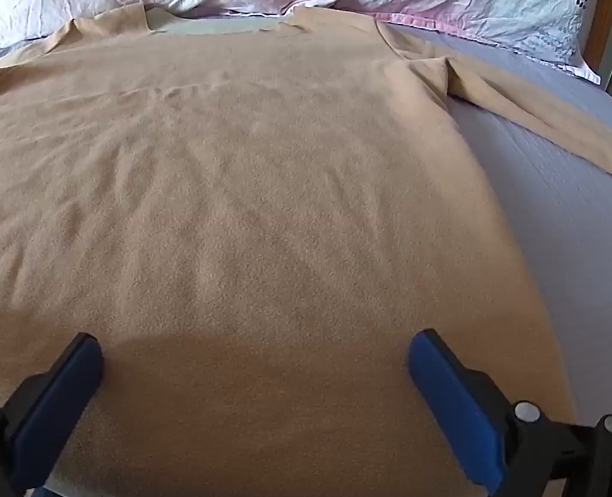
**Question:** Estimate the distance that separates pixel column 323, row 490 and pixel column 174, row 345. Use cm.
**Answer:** Straight line: 6.1 cm.

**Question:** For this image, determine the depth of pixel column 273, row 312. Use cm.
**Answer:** Pixel column 273, row 312 sits about 11.6 cm away.

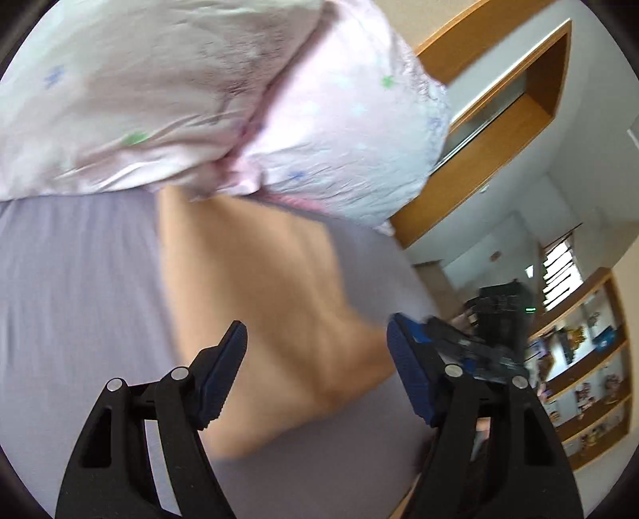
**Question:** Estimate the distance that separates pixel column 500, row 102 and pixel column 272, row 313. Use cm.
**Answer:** Straight line: 213.3 cm.

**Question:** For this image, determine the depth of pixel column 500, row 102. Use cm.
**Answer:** Pixel column 500, row 102 sits about 119.8 cm away.

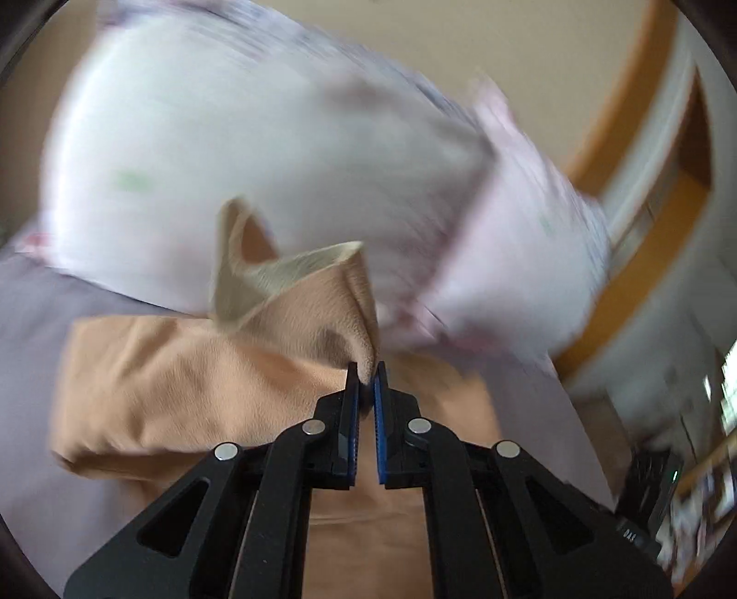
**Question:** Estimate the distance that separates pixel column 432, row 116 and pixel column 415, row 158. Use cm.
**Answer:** Straight line: 5.7 cm.

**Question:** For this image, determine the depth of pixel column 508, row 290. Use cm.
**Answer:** Pixel column 508, row 290 sits about 44.4 cm away.

